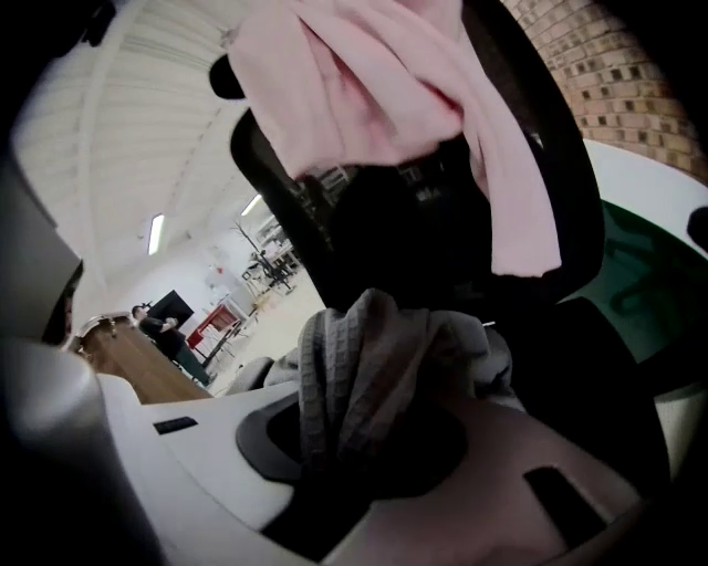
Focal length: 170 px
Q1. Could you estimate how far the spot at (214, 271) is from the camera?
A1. Around 3547 millimeters.

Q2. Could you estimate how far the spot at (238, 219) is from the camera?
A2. Around 4104 millimeters.

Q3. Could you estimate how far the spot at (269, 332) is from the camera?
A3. Around 2173 millimeters.

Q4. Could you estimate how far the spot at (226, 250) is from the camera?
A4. Around 4089 millimeters.

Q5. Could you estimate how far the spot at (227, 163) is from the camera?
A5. Around 2514 millimeters.

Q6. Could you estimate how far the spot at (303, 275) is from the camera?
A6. Around 3383 millimeters.

